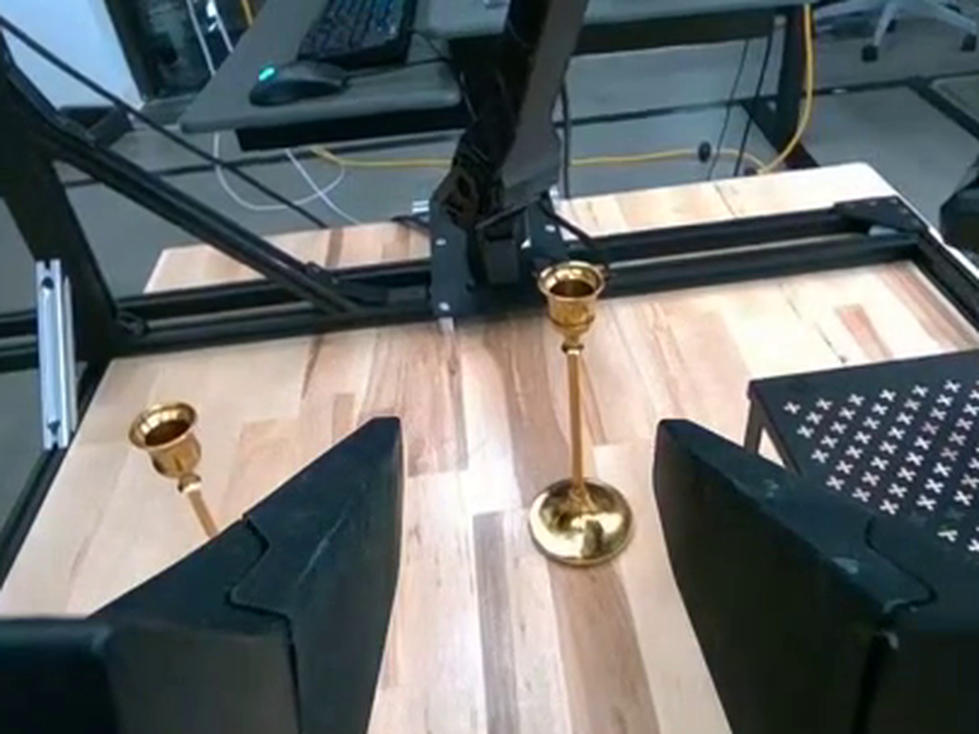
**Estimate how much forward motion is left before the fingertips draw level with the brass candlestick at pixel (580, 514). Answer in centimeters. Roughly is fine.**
33 cm

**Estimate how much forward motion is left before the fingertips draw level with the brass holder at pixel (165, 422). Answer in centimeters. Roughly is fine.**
25 cm

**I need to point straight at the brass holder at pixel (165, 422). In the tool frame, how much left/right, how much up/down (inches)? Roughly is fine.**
6 in left, then 5 in down

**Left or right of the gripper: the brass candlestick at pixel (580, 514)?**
right

